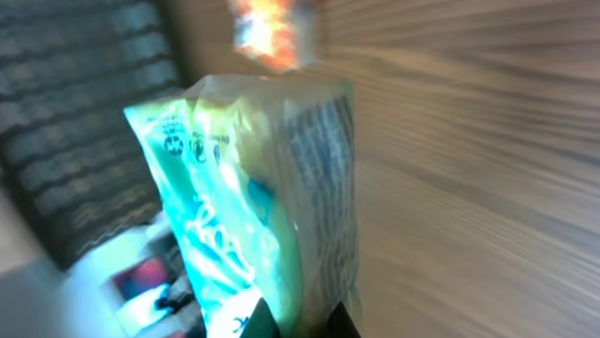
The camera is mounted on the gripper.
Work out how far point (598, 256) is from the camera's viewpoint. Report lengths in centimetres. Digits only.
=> 15.4
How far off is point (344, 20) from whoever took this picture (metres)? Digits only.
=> 0.232
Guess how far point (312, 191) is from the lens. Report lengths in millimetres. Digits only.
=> 77
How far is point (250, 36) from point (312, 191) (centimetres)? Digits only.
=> 22.1
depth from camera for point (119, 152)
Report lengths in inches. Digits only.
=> 19.9
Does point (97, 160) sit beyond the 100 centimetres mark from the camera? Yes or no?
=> no
